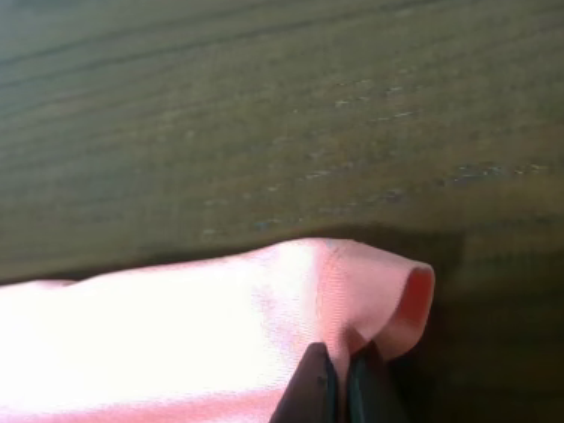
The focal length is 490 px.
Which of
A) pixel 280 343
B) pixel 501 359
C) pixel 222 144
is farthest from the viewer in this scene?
pixel 222 144

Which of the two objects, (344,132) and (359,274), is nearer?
(359,274)

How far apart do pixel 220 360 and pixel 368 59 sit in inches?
3.25

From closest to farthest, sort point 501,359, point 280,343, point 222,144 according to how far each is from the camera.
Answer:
1. point 501,359
2. point 280,343
3. point 222,144

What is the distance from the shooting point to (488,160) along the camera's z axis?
10.0 centimetres

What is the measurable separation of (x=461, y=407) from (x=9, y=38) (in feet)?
0.73

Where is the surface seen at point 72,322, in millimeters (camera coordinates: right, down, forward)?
(-57, 30, 142)

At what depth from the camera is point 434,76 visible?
11.2cm

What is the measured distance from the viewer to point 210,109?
0.475ft

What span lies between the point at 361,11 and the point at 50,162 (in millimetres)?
115

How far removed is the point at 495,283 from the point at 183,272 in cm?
7.5

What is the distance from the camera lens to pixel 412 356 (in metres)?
0.10

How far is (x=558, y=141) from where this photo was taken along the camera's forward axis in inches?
3.67

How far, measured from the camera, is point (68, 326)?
142 millimetres

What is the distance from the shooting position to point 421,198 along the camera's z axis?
0.10 metres

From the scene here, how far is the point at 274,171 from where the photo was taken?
0.416 feet

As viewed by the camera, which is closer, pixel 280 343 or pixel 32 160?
pixel 280 343

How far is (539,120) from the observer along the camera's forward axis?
0.10 meters

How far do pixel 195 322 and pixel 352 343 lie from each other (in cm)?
4.6

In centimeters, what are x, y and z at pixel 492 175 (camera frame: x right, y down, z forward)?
(4.5, -0.8, 9.8)

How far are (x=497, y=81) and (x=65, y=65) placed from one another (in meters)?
0.16

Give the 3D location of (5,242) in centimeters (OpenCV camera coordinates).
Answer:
(-9.0, 1.0, 17.2)

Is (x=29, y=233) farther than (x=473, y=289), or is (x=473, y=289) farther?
(x=29, y=233)
